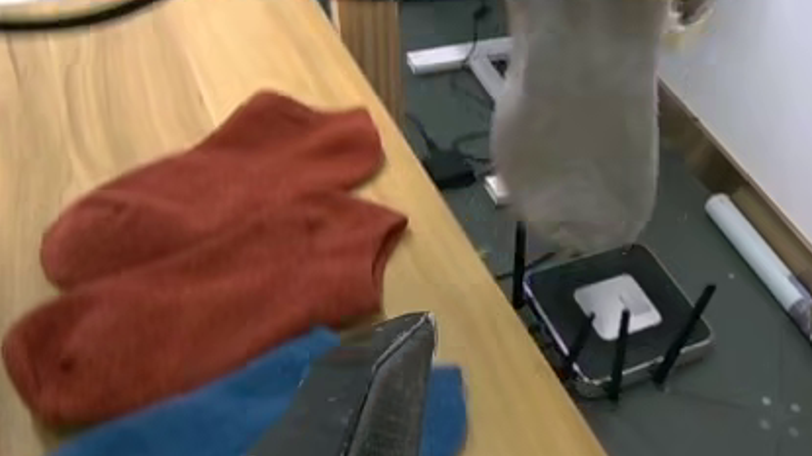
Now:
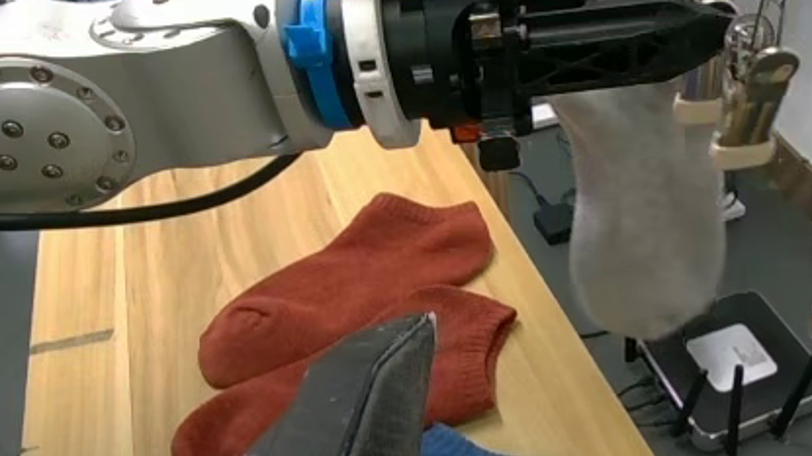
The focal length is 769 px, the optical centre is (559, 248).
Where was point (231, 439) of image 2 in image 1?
[77, 341]
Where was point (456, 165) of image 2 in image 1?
[342, 67]
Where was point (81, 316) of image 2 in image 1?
out of view
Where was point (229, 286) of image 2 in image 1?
[80, 181]
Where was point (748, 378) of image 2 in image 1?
[633, 327]
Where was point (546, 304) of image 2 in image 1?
[440, 214]
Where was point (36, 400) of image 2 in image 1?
out of view
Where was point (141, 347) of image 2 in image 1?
out of view
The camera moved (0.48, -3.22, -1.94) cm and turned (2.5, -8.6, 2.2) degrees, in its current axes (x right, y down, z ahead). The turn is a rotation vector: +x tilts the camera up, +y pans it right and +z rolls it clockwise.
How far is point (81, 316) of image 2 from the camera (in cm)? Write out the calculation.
Match in image 1: out of view, so can't triangulate
Depth by eye ~ 46.1 cm
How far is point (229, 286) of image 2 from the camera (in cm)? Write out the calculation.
Match in image 1: (80, 181)
Lens distortion: small
Without the rotation = (80, 181) rotated by (-2.5, 8.6, -2.2) degrees = (227, 233)
Shift in y = 233 - 286 = -53 px
Pixels from centre = 233 - 248 = -15 px
Depth = (focal length * move down - pixels from centre * move ahead) / shift = (769 * (-3.22) - (-15) * (-1.94)) / (-53) = (-2476.18 - 29.1) / (-53) = -2505.28 / (-53) = 47.3 cm
